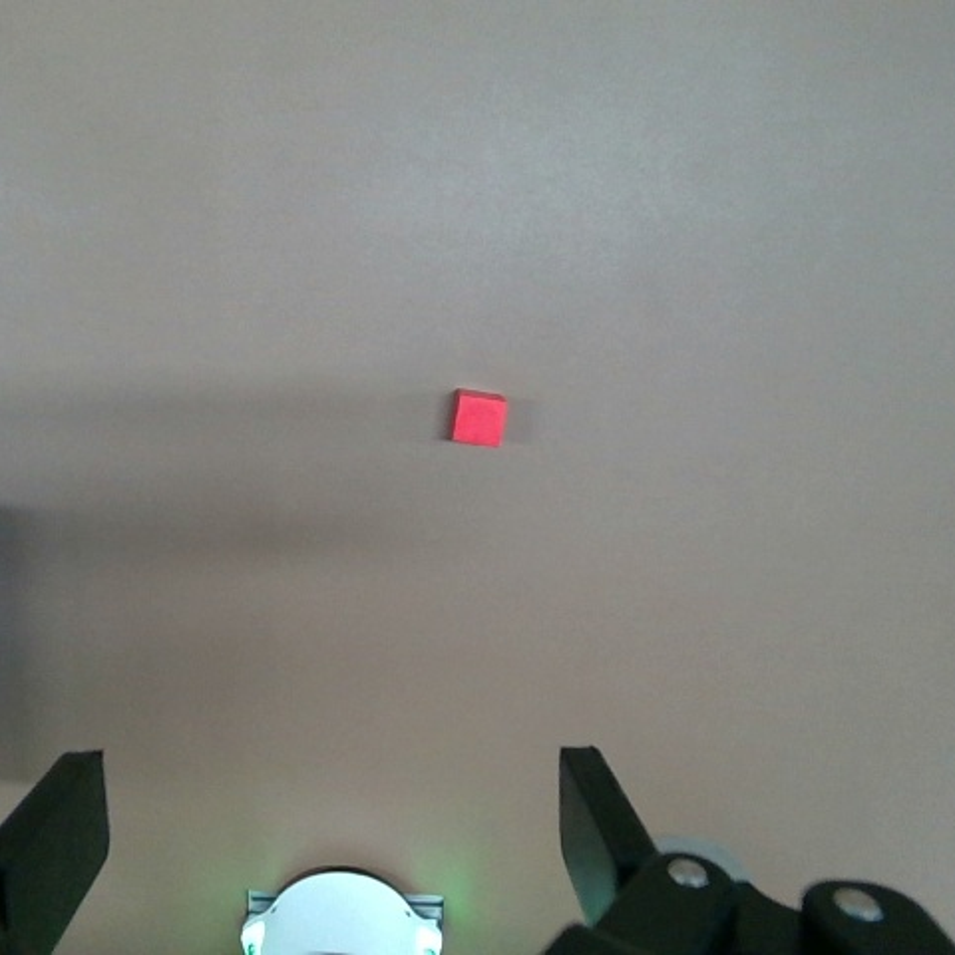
How far must the end effector travel sideways and vertically to aim directly at the red cube? Roughly is fine.

The move is 3 inches right and 2 inches up.

In the approach direction, what's the distance between the fingertips and the red cube? Roughly is fine.

About 17 inches.

